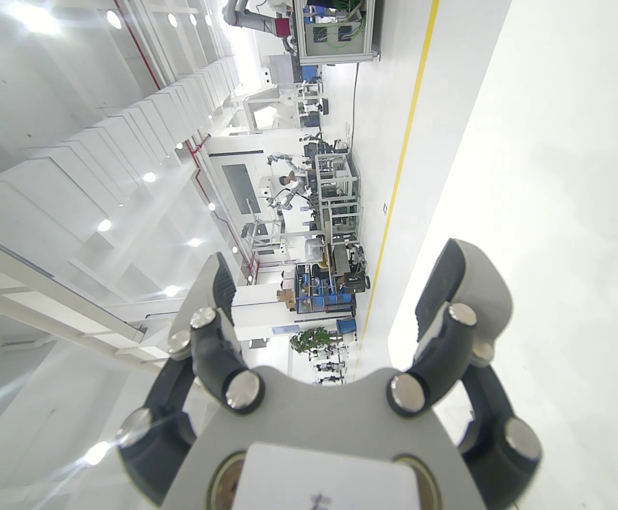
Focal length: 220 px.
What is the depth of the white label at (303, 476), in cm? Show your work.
Actual size ≈ 3.6 cm
Opposite edges: (241, 476), (414, 476)
Apparent size = 414 − 241 = 173 px
Depth = focal length × actual size ÷ apparent size = 220 × 3.6 ÷ 173 = 4.6 cm
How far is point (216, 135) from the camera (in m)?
6.404
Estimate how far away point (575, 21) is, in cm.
16.7
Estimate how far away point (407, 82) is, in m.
1.886
